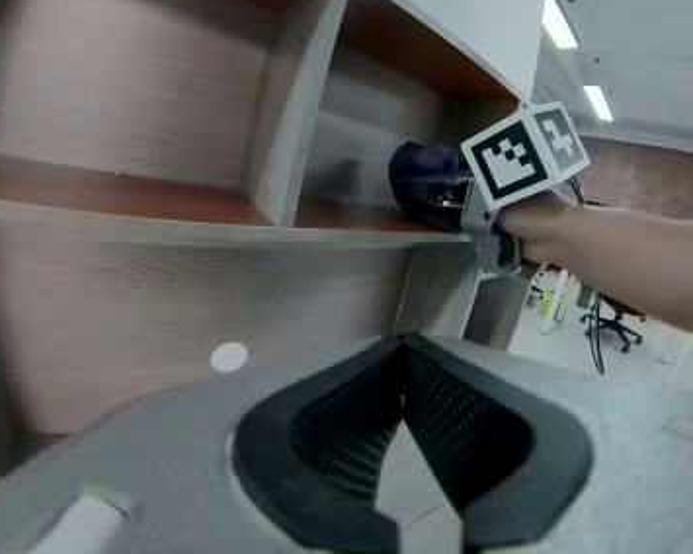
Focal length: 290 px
* **the point at (582,328) observed depth:** 2547 mm
* **the point at (436,264) depth (from camera):** 481 mm
* **distance from the point at (332,344) to the point at (582,328):** 3199 mm
* **nearer item, the point at (649,369) vs the point at (332,344):** The point at (332,344)
* **the point at (528,84) distance from viewpoint:** 536 mm
* **the point at (649,369) ↔ the point at (403,293) distance:** 3139 mm
